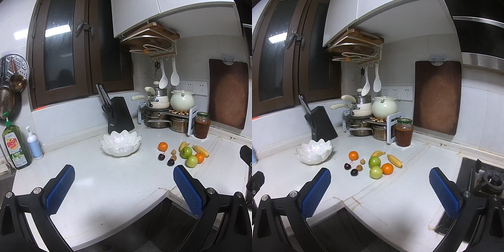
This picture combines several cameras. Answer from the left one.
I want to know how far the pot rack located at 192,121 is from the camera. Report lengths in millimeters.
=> Its depth is about 620 millimeters.
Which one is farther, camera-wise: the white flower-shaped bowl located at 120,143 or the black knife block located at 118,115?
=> The black knife block is the farther one.
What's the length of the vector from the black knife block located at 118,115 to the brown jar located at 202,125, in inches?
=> Best guess: 19.5 inches.
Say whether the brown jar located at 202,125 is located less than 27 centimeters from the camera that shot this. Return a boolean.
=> False
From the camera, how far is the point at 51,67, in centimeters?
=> I'd say 54.2 centimeters.
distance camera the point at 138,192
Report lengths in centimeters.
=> Estimated at 32.5 centimeters.
